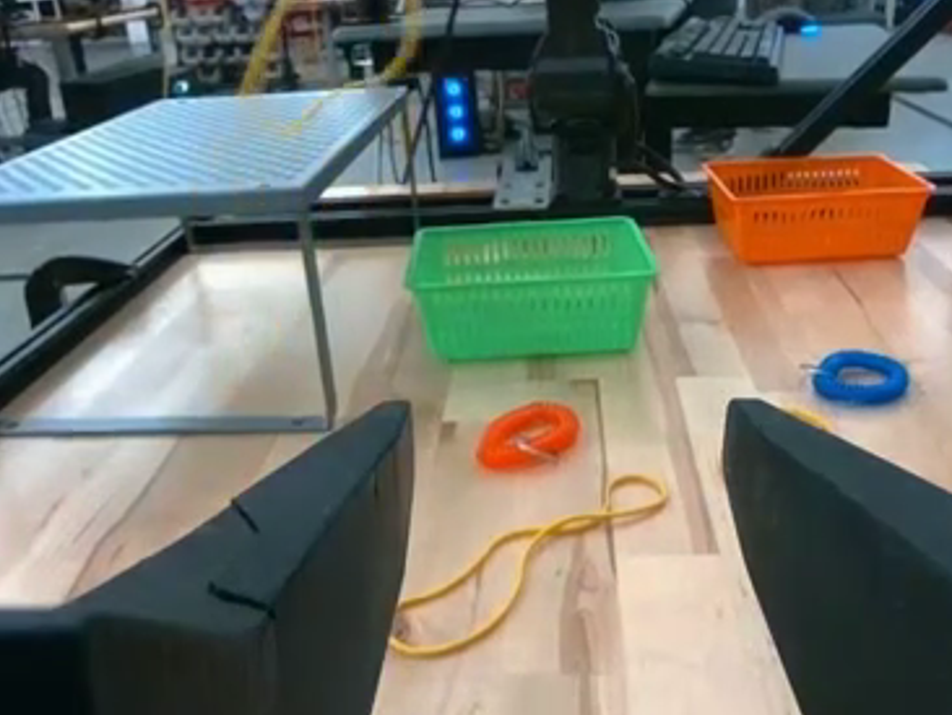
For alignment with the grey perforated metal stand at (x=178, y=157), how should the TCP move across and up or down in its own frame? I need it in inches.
7.7 left, 1.6 down
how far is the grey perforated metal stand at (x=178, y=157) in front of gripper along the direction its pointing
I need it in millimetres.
382
